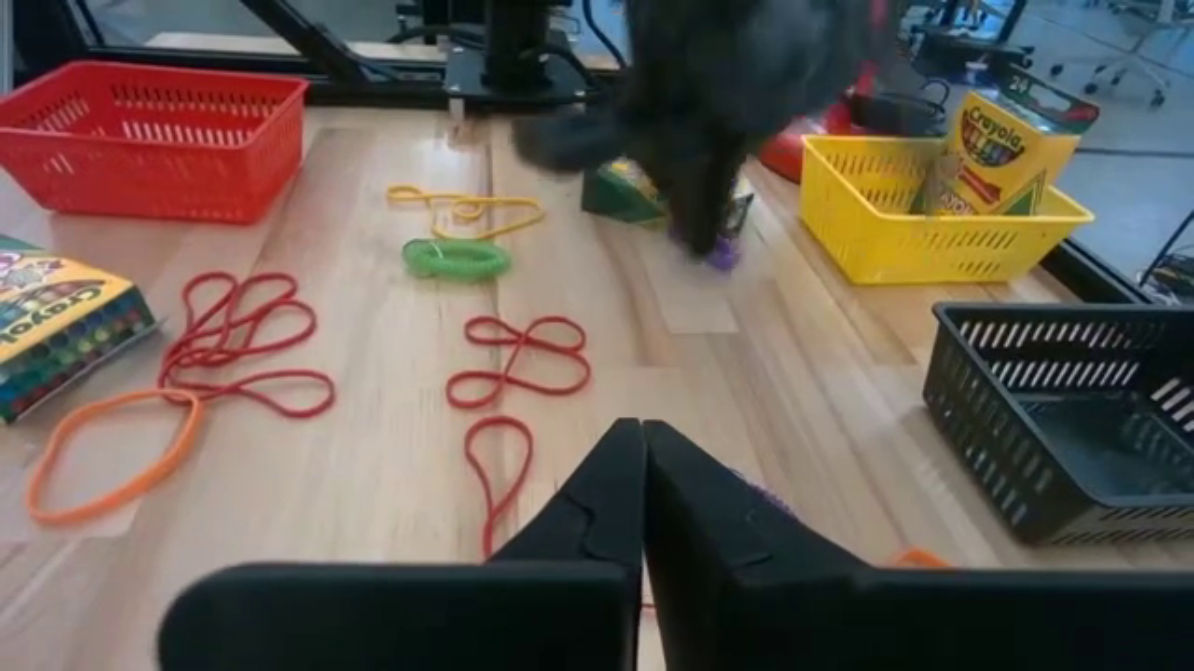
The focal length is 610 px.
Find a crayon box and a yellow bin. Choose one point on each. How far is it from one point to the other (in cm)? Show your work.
Crayon box: pixel (1021, 122), depth ≈ 36.4 cm
Yellow bin: pixel (892, 248), depth ≈ 36.1 cm
Offset in the image plane ≈ 11.3 cm
Depth offset = 36.4 - 36.1 = 0.3 cm
Total distance = √(offset in the image plane² + depth offset²) = √(11.3² + 0.3²) = 11.3 cm
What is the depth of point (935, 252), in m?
0.369
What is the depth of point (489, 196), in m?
0.433
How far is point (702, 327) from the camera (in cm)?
34.4
